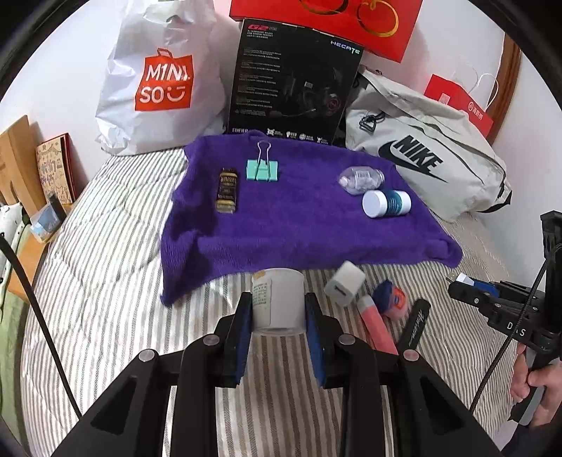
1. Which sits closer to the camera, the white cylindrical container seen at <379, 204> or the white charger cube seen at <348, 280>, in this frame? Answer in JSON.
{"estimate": "white charger cube"}
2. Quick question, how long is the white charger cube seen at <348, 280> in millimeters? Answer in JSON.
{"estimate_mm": 38}
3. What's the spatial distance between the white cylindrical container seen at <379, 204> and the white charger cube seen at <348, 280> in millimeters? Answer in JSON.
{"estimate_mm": 129}
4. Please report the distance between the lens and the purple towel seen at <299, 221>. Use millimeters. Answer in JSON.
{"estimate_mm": 242}
